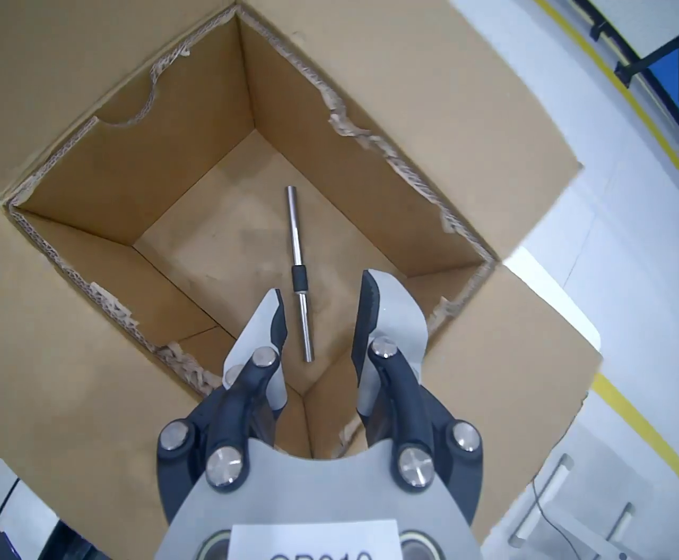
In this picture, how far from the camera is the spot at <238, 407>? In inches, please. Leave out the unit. 3.0
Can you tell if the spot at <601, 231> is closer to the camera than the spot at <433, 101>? No.
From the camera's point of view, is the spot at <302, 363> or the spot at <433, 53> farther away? spot at <302, 363>
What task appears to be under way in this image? The gripper appears to be reaching into a box to pick up an object.
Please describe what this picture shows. The picture shows a two-fingered robotic gripper positioned over an open cardboard box that contains a slender metal rod with a black band, with a light-coloured floor visible beyond.
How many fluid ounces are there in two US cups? There are 16 US fluid ounces in two US cups.
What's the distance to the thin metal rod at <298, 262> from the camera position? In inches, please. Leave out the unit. 13.1
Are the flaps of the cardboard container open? Yes, the flaps are open.
